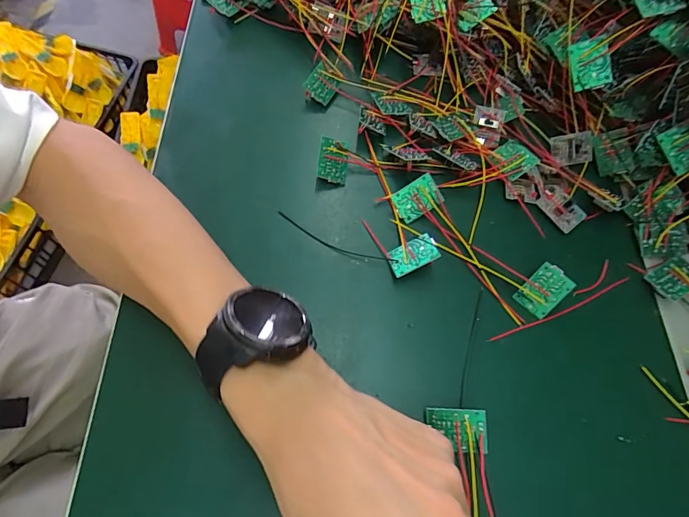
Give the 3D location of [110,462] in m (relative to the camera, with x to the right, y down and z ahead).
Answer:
(-0.144, 0.125, 0.255)

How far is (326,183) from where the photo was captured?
0.341 meters

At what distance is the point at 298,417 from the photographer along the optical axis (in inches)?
7.86

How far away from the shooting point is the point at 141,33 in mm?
1467

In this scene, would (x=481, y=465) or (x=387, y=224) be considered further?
(x=387, y=224)

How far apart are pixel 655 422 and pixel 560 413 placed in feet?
0.192

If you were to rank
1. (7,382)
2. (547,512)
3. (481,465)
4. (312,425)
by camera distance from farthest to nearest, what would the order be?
1. (7,382)
2. (547,512)
3. (481,465)
4. (312,425)

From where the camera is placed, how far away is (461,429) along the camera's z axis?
25.7 centimetres

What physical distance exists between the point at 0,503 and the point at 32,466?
0.128 ft

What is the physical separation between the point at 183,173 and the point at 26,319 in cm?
23.1

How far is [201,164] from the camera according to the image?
0.339 metres

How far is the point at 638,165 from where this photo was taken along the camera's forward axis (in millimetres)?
351

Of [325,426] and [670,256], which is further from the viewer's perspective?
[670,256]

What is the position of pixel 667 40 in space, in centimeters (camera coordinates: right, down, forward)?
(23.1, -15.5, 29.6)

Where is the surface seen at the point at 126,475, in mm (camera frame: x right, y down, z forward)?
(-133, 132, 253)

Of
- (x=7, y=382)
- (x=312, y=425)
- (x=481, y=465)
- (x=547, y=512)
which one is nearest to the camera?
(x=312, y=425)

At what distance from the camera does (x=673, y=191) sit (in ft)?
1.120

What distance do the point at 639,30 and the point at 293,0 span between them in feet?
0.952

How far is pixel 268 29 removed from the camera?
0.404m

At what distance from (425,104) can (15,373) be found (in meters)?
0.438

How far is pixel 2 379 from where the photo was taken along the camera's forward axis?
14.33 inches

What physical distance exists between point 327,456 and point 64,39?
1383mm

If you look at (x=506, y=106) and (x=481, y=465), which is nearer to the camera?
(x=481, y=465)
